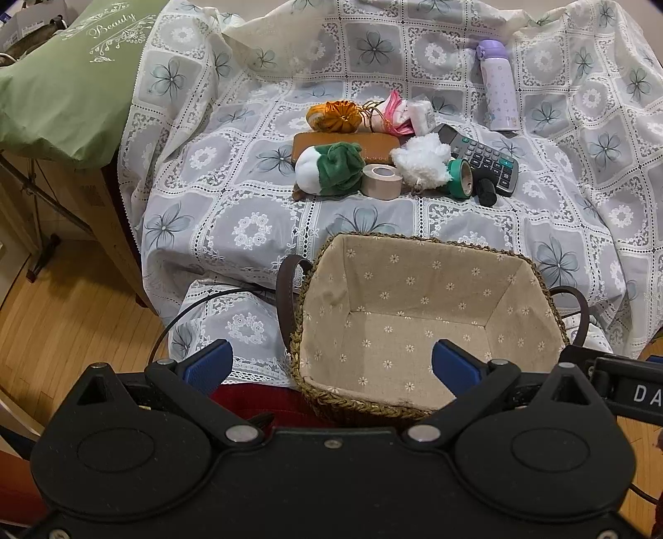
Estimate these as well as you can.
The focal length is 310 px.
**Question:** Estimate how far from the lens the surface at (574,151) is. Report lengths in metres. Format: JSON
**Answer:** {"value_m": 0.418}

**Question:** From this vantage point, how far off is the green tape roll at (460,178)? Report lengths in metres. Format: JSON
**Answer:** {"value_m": 0.326}

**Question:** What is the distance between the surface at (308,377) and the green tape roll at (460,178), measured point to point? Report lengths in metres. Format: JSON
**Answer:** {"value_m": 0.273}

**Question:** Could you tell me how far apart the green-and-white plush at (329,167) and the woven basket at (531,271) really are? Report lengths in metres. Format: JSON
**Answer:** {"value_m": 0.247}

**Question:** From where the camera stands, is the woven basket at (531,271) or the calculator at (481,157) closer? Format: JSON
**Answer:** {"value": "woven basket"}

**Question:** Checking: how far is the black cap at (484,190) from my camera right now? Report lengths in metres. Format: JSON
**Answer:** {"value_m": 0.337}

